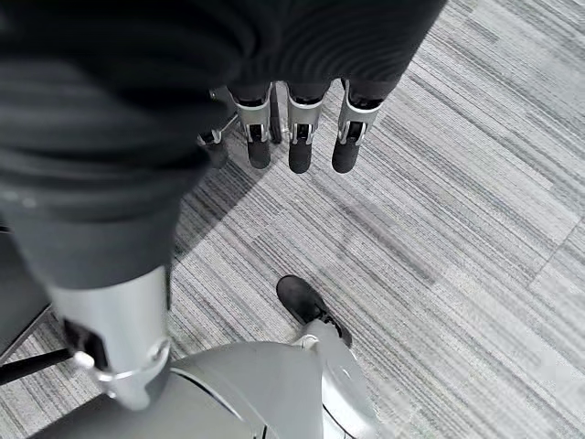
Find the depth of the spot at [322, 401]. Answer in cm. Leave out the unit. 21.6
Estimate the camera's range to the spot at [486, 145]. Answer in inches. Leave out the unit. 23.7
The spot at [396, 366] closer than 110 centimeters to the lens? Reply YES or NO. YES.
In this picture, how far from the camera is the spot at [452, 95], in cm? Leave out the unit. 62.8
